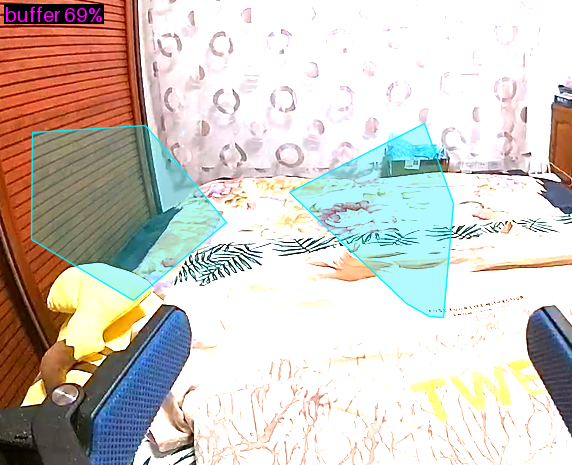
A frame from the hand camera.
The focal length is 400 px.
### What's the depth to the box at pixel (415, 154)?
Around 6.3 ft

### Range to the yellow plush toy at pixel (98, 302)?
Around 1.6 ft

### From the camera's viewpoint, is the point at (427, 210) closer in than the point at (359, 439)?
No

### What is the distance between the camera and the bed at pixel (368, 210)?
Around 4.1 ft

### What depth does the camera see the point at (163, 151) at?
Around 7.2 ft

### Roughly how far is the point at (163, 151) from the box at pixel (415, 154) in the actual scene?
Around 4.5 ft

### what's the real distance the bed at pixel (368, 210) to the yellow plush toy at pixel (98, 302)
Around 3.0 ft

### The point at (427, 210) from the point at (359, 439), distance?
Around 3.5 ft

